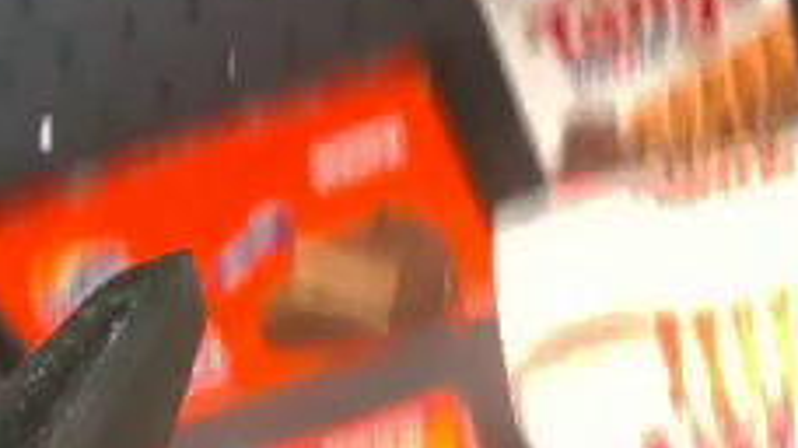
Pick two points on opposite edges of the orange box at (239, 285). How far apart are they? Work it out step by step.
True span: about 10.6 cm
Endpoints: (185, 133), (276, 387)
Apparent span = sqrt((276 - 185)^2 + (387 - 133)^2) = 270 px
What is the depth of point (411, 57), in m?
0.42
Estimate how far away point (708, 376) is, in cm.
21.2
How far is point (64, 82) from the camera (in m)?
0.41
